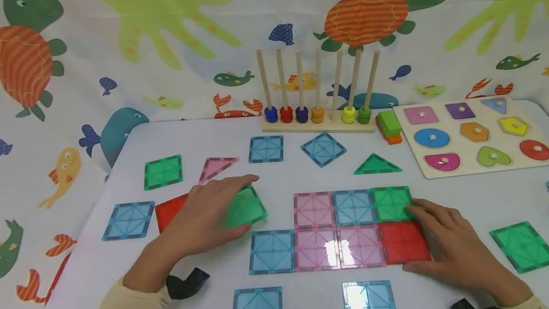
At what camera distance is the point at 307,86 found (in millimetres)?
562

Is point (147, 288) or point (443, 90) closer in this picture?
point (147, 288)

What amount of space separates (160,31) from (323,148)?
39.2 cm

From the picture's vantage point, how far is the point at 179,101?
63.9 cm

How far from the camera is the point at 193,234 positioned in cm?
38.4

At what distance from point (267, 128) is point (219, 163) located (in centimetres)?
14.2

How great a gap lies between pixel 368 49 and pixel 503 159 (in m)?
0.375

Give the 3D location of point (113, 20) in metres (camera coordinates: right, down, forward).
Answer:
(-0.262, -0.245, 0.461)

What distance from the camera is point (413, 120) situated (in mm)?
594

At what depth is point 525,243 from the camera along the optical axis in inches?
16.38

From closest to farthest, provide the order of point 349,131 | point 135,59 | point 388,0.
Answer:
point 388,0 < point 135,59 < point 349,131

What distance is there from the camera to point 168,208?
560 millimetres

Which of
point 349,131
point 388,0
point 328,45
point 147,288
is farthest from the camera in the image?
point 349,131

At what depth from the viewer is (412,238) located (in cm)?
44.6

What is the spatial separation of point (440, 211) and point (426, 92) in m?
0.321

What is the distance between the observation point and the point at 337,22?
1.466ft

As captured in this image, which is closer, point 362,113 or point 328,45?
point 328,45

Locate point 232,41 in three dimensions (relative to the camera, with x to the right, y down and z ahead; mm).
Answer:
(-77, -229, 489)

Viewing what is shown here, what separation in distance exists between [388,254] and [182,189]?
415 millimetres

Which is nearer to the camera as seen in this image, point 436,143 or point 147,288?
point 147,288

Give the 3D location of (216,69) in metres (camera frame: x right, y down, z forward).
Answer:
(-0.117, -0.192, 0.553)

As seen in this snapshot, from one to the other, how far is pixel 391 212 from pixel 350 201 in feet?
0.255

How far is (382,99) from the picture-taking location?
0.614 metres
